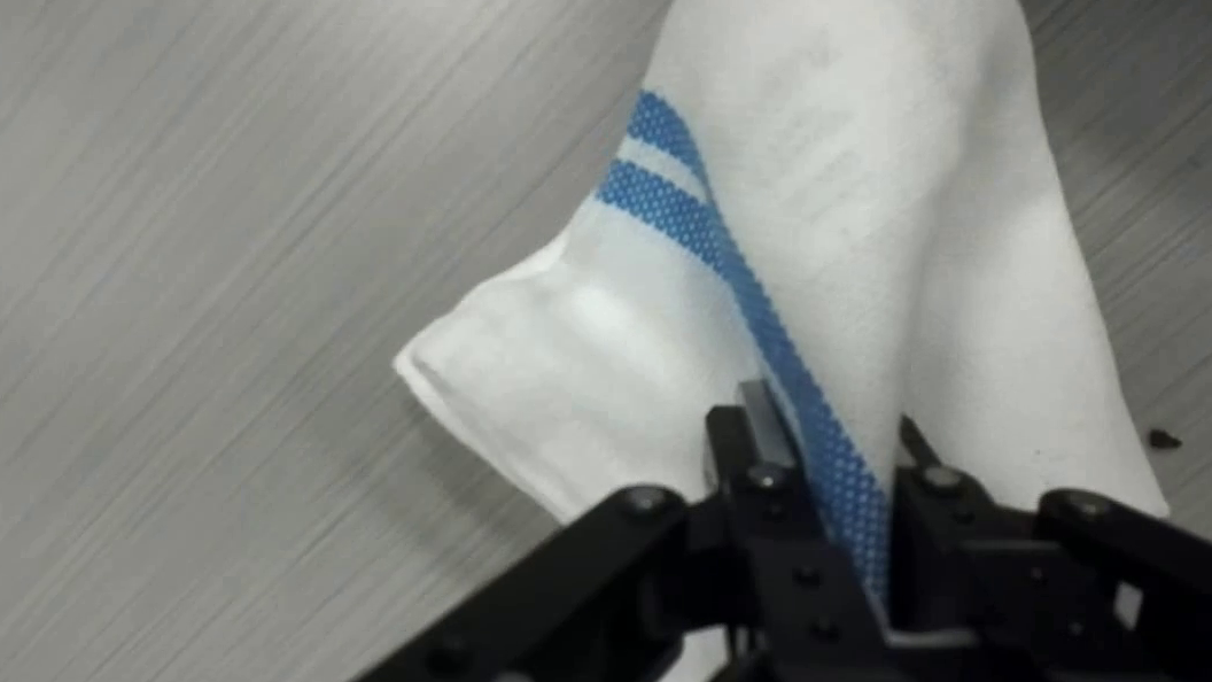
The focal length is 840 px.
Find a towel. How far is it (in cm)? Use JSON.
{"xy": [815, 245], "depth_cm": 14.7}
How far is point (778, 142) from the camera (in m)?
0.151
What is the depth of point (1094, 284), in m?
0.189
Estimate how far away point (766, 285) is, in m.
0.151
